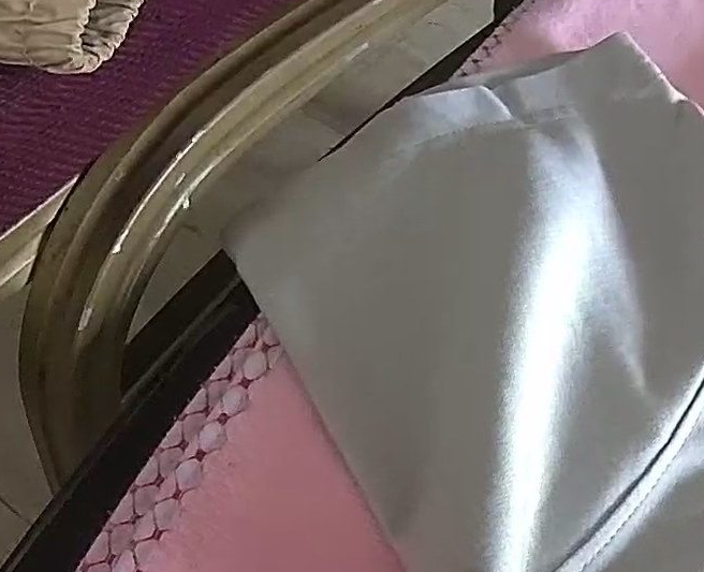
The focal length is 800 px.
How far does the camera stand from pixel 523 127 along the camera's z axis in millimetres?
208

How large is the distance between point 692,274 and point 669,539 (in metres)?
0.068

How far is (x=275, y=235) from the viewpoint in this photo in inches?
7.73

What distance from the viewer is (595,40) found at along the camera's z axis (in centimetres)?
26.6

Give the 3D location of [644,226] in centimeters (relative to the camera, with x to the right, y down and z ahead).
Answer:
(7.3, -1.7, 19.5)

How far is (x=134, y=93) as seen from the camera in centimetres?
18.6

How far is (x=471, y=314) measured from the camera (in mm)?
174

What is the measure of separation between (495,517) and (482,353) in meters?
0.036

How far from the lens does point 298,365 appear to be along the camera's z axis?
176 mm

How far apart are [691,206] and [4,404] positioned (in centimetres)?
54.5

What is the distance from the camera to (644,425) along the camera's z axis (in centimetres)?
16.4

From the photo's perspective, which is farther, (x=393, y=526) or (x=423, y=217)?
(x=423, y=217)

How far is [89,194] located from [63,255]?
16 millimetres

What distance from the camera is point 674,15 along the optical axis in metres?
0.286

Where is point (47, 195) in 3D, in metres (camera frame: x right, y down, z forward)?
(-0.073, -0.024, 0.182)

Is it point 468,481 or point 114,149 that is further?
point 114,149

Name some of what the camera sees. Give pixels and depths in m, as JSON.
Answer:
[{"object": "chair", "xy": [253, 48], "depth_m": 0.213}]
